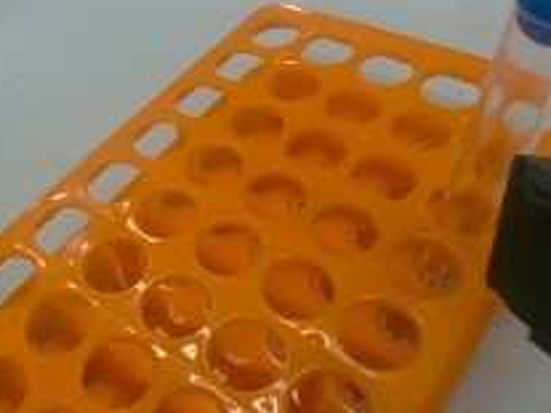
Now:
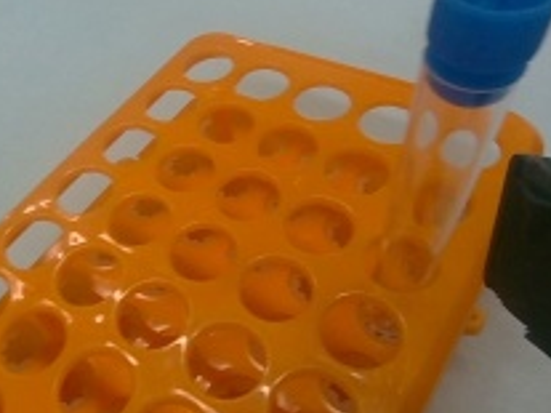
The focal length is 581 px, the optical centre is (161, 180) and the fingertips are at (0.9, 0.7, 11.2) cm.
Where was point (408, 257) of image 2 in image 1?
[465, 210]
